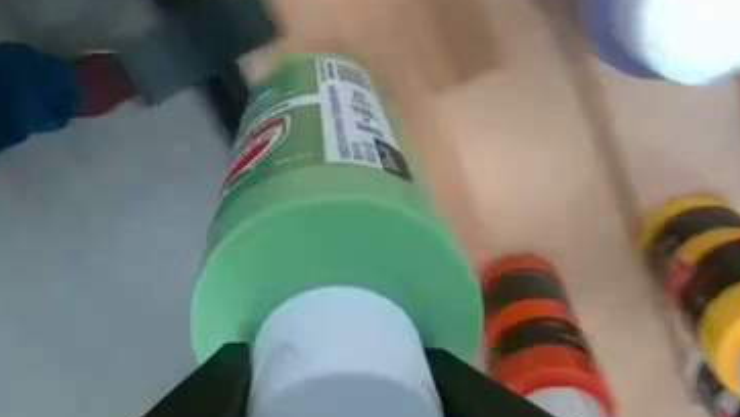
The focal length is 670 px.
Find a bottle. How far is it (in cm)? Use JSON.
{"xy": [338, 279], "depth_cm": 10.5}
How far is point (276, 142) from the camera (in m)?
0.137
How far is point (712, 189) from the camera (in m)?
0.225
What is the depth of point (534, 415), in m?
0.078
